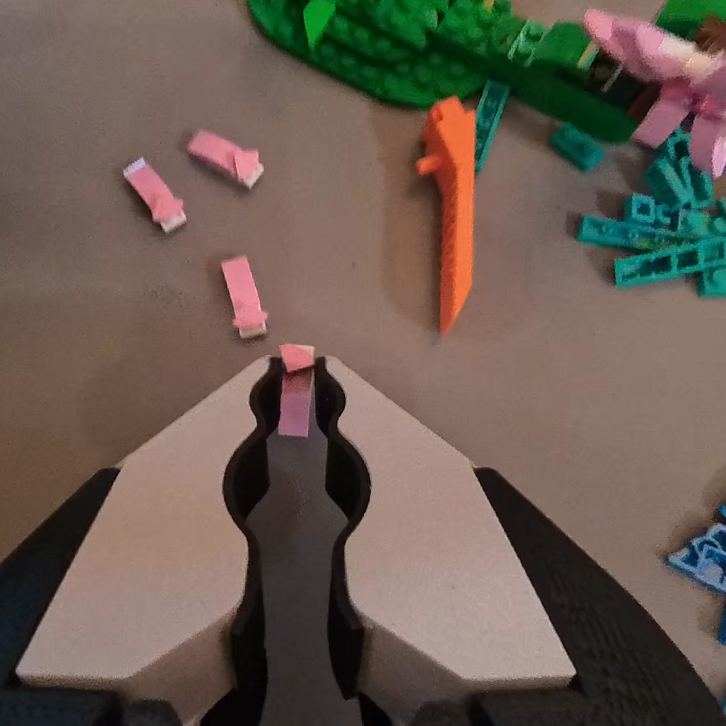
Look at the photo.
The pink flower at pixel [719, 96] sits 13 centimetres from the camera.
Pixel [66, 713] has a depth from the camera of 5 centimetres.
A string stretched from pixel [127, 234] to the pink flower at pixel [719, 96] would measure 16 centimetres.
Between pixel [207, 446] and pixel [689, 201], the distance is 17 centimetres.
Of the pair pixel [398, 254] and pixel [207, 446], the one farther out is pixel [398, 254].
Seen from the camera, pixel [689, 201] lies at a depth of 19 centimetres.
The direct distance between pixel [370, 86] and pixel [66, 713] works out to 19 centimetres.
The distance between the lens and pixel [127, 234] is 18 centimetres.
